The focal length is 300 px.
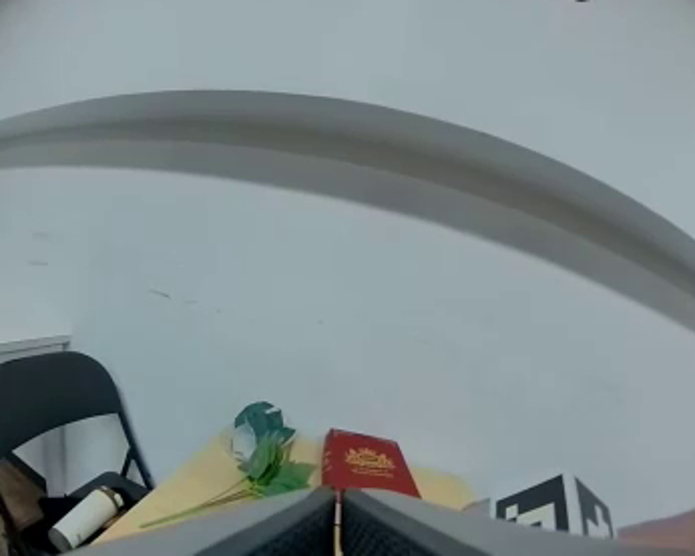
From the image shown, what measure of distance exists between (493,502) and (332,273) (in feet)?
1.976

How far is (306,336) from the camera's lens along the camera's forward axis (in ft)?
2.346

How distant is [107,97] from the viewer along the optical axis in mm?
671

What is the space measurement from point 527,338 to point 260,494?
0.676 m

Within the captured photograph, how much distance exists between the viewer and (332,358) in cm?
70.5

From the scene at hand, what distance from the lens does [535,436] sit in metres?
0.638

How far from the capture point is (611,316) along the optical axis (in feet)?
2.138

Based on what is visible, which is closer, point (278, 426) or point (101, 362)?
point (278, 426)

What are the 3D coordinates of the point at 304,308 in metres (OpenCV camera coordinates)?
(-0.104, 0.071, 0.722)

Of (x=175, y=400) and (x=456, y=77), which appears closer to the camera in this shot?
(x=456, y=77)

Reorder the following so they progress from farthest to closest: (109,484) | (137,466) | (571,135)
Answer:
(137,466)
(109,484)
(571,135)

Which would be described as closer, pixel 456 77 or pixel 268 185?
pixel 456 77

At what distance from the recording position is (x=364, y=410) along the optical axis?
685 mm

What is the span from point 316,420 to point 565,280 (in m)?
0.719

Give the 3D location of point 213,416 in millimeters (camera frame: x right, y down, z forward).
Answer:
(-365, 366, 717)

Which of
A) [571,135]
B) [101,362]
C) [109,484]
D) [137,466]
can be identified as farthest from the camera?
[101,362]

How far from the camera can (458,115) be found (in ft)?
1.877

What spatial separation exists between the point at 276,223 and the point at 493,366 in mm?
634

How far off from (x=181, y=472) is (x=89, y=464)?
76.4 centimetres

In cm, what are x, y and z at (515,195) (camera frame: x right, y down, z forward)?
(40.8, -21.4, 70.4)

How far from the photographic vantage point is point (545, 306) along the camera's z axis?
0.672m

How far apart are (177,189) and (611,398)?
4.338ft

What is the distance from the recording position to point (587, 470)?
60.9 centimetres
